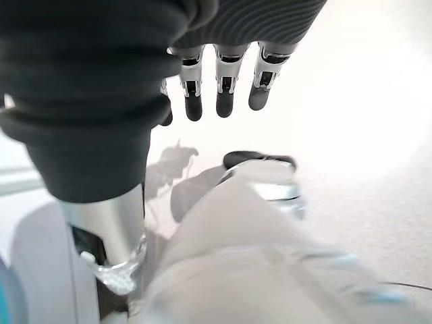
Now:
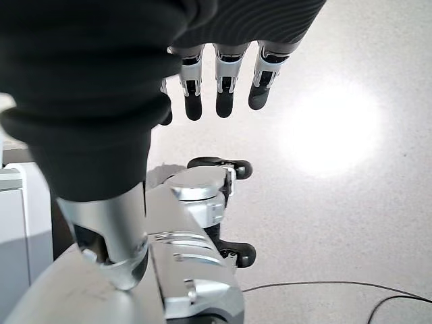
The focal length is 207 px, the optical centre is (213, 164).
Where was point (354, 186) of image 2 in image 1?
[414, 186]
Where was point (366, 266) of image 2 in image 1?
[419, 271]
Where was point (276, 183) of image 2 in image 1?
[322, 181]
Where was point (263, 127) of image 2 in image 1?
[310, 118]
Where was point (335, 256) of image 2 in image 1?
[385, 260]
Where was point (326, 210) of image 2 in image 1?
[379, 211]
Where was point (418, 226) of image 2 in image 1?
out of view
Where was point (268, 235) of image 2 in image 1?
[311, 234]
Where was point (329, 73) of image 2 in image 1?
[391, 55]
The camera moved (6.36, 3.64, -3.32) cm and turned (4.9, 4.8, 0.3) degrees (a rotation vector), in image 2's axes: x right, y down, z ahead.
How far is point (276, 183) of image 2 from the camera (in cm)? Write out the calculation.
Same point in image 1: (322, 181)
Lens distortion: small
With the camera's turn undone = (322, 181) rotated by (-4.9, -4.8, -0.3) degrees = (302, 197)
Disparity in x = 302 - 276 = 26 px
Pixels from centre = 302 - 213 = 89 px
Depth = (focal length * move right - pixels from centre * move ahead) / disparity = (207 * 6.36 - 89 * (-3.32)) / 26 = (1316.52 - (-295.48)) / 26 = 1612 / 26 = 62.0 cm
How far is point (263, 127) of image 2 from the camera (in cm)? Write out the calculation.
Same point in image 1: (310, 118)
Lens distortion: small
With the camera's turn undone = (310, 118) rotated by (-4.9, -4.8, -0.3) degrees = (288, 137)
Disparity in x = 288 - 263 = 25 px
Pixels from centre = 288 - 213 = 75 px
Depth = (focal length * move right - pixels from centre * move ahead) / disparity = (207 * 6.36 - 75 * (-3.32)) / 25 = (1316.52 - (-249)) / 25 = 1565.52 / 25 = 62.6 cm
